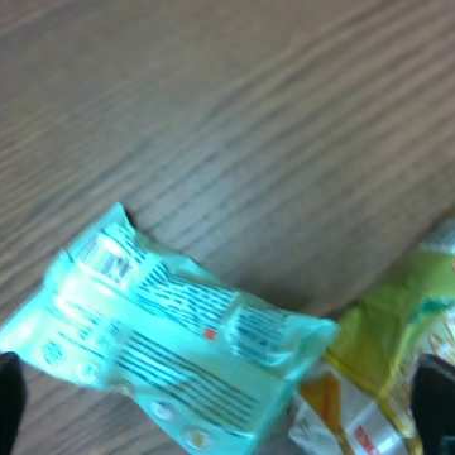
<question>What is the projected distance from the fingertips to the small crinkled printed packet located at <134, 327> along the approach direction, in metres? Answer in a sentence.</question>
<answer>Along where the gripper points, the separation between its tips and the small crinkled printed packet located at <134, 327> is 0.07m.</answer>
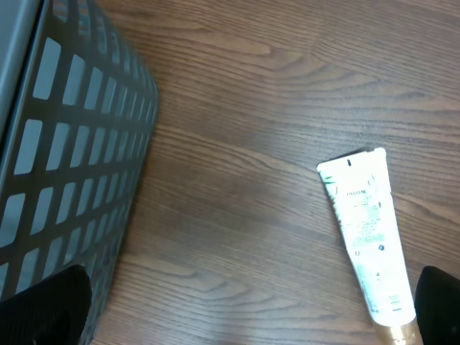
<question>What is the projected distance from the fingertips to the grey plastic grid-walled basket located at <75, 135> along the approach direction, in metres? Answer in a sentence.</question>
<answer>Along where the gripper points, the separation between its tips and the grey plastic grid-walled basket located at <75, 135> is 0.10m.</answer>
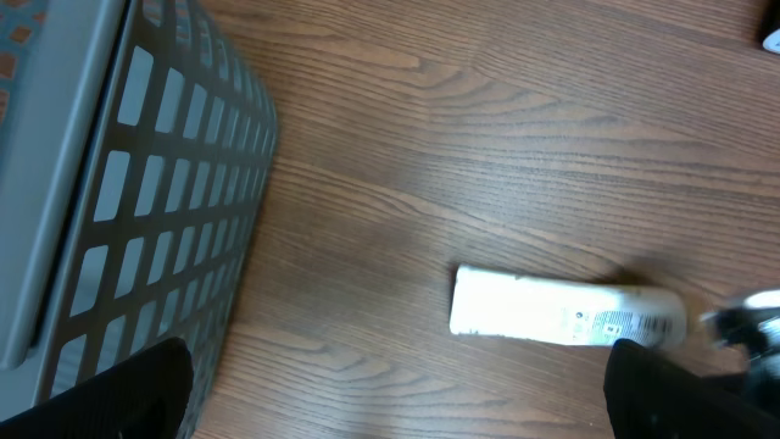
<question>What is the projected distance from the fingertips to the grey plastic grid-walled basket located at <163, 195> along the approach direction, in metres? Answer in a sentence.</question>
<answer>Along where the gripper points, the separation between its tips and the grey plastic grid-walled basket located at <163, 195> is 0.09m.</answer>
